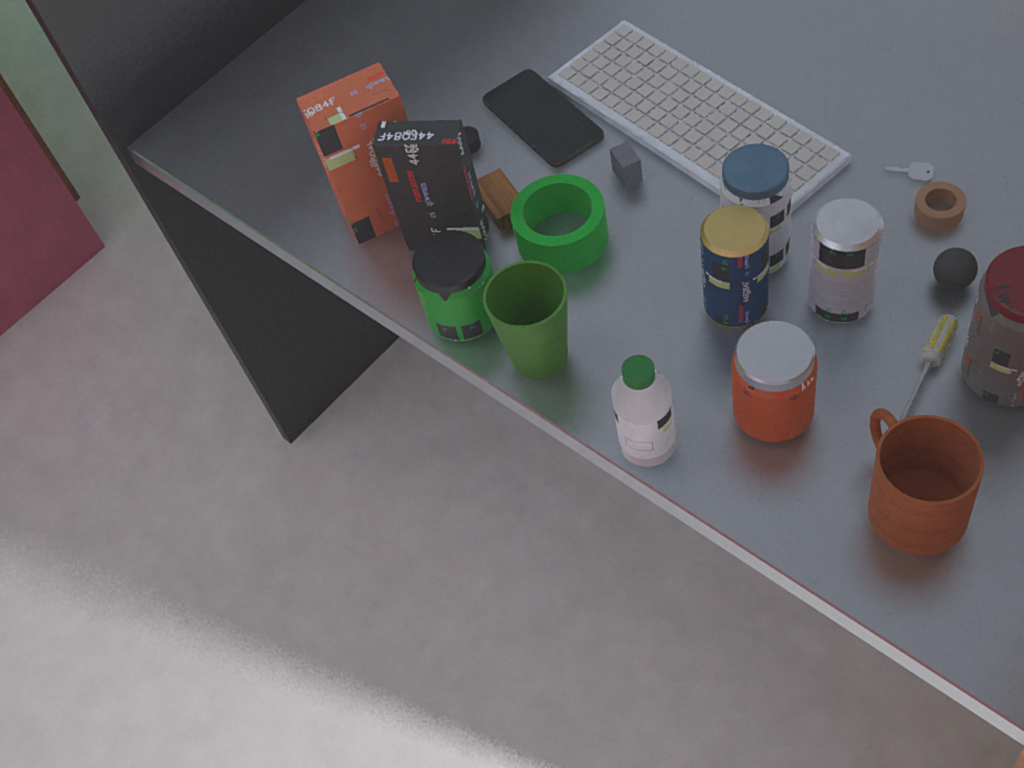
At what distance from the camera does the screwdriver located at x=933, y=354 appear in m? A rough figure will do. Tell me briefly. Estimated at 1.2 meters.
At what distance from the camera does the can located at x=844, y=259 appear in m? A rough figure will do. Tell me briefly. Estimated at 1.2 meters.
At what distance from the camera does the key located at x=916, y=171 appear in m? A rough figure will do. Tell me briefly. Estimated at 1.4 meters.
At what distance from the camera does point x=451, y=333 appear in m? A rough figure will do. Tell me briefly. Estimated at 1.3 meters.
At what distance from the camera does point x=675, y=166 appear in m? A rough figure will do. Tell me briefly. Estimated at 1.4 meters.
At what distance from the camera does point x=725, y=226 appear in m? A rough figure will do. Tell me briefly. Estimated at 1.2 meters.
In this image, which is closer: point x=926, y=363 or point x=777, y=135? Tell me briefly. Point x=926, y=363.
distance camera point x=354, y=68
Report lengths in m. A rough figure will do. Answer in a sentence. I'd estimate 1.6 meters.
